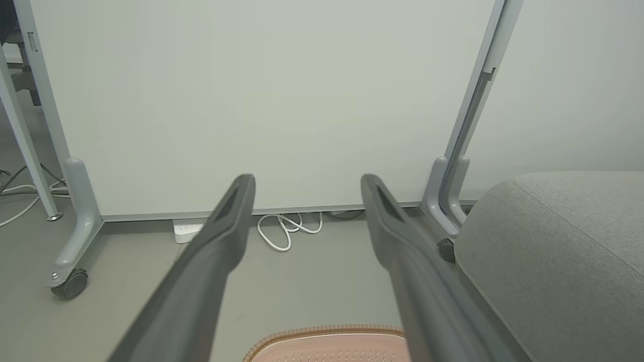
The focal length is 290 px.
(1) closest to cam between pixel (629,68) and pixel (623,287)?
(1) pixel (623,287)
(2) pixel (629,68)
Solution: 1
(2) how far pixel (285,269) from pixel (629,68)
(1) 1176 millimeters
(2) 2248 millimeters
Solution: 1
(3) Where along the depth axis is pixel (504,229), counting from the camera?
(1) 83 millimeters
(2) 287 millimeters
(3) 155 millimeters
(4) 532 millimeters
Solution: 4
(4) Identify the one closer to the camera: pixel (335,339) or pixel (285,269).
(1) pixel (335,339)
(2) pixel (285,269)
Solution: 1
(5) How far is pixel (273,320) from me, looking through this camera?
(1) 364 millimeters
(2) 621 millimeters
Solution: 2
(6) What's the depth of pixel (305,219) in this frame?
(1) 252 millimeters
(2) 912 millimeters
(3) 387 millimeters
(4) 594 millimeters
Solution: 2
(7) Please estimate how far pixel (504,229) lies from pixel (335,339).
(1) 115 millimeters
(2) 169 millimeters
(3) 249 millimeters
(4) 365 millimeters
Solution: 4
